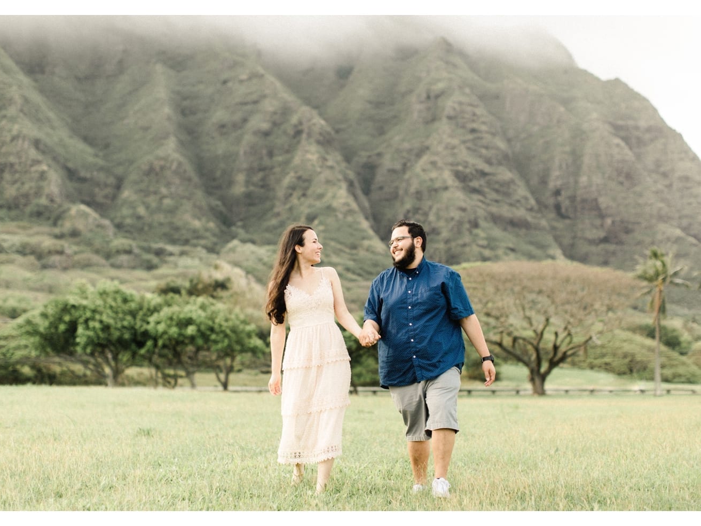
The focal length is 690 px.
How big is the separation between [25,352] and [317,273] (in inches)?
1997

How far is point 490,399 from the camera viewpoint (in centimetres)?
3619

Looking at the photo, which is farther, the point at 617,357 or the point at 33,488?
the point at 617,357

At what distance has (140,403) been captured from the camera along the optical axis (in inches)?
800

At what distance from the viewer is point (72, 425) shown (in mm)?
12334

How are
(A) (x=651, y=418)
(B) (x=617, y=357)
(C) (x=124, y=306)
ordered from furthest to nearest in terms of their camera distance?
1. (B) (x=617, y=357)
2. (C) (x=124, y=306)
3. (A) (x=651, y=418)

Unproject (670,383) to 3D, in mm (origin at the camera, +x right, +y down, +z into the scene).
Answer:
(31445, 11790, 67618)

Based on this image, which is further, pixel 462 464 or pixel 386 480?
pixel 462 464

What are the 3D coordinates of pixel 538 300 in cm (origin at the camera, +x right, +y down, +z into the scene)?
(1184, 235, 4329)

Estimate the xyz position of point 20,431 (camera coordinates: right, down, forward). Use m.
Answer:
(-5.28, 2.70, 11.05)

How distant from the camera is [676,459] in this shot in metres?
8.52

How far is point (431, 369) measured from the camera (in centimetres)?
647

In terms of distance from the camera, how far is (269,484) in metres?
6.60

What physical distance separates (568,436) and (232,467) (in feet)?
21.9

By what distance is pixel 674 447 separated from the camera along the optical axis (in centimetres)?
986

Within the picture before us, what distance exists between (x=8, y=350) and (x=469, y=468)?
5198 centimetres

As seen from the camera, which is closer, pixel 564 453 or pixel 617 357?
pixel 564 453

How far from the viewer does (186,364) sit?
145 ft

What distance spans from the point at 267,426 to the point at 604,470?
7635 mm

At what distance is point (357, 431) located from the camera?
1296 centimetres

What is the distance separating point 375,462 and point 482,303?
36.3 meters

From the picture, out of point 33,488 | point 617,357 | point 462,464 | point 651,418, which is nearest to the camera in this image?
point 33,488

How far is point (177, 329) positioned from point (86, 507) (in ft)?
112
